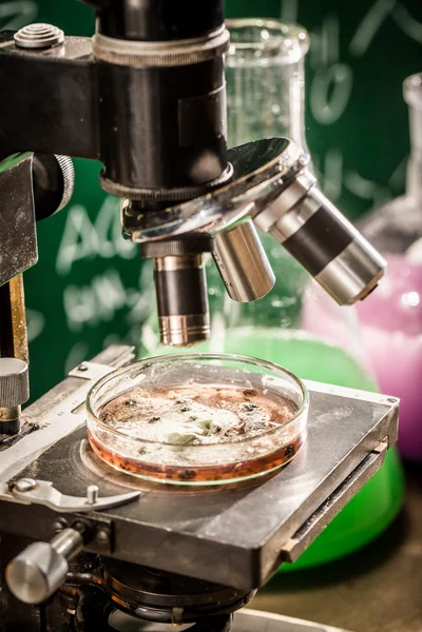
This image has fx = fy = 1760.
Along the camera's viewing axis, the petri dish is 62.3 cm out.
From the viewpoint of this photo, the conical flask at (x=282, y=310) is 82.8 cm away.
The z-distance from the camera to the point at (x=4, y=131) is 57.9 cm.
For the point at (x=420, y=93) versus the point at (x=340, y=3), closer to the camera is the point at (x=420, y=93).
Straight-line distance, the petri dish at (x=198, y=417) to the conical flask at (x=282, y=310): 21.2 cm.
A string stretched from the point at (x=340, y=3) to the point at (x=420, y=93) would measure 16.9 cm.
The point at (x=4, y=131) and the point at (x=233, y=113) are 22.1 cm apart.
